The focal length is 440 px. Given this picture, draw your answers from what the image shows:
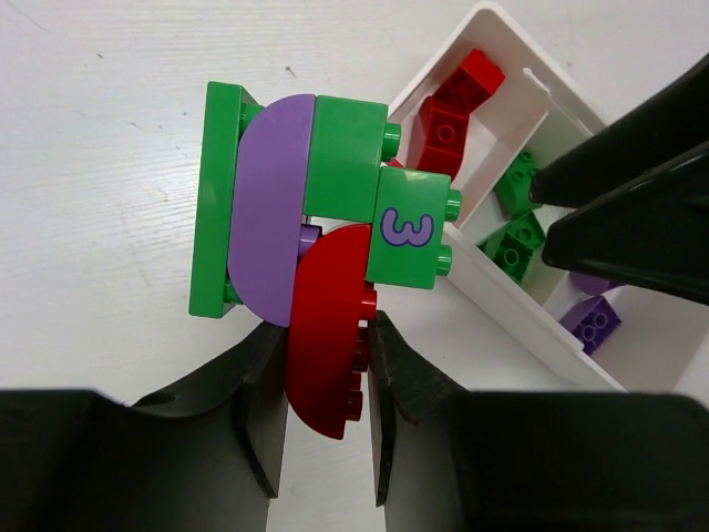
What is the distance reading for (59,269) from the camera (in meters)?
0.30

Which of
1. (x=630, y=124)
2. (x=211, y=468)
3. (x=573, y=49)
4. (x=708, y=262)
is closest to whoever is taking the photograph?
(x=211, y=468)

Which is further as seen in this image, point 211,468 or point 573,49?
point 573,49

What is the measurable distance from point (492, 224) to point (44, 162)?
0.35m

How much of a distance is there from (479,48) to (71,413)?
0.35m

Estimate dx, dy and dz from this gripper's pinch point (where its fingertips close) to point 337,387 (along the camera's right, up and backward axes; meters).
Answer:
(0.003, -0.017, 0.023)

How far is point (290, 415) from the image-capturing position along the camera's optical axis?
0.34m

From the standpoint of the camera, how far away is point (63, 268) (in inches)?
12.00

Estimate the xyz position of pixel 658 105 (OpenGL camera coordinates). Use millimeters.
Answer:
(116, 61, -160)

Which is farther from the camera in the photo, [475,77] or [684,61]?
[684,61]

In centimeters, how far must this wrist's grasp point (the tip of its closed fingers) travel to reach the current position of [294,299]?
2.9

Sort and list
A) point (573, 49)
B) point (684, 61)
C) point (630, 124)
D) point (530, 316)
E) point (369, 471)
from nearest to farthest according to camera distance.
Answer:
point (630, 124)
point (530, 316)
point (369, 471)
point (573, 49)
point (684, 61)

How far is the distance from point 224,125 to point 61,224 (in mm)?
254

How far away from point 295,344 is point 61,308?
258 mm

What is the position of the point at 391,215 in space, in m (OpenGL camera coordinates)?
(0.012, 0.015, -0.118)

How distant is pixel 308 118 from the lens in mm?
115

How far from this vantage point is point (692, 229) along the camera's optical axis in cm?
10.4

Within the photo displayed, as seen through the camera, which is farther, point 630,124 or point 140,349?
point 140,349

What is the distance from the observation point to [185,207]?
1.065 feet

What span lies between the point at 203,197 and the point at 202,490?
0.08m

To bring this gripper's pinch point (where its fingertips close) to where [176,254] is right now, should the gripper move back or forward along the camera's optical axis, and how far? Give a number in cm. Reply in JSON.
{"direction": "forward", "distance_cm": 17.3}

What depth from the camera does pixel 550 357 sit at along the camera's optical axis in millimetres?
352

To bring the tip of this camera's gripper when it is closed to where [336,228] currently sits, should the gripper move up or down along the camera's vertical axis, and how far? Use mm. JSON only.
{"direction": "up", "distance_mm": 28}

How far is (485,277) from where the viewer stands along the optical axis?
0.966 ft

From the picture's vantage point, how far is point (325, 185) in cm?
11.8

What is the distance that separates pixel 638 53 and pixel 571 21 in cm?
8.0

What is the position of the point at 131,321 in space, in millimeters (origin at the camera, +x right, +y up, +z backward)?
(-156, -37, -313)
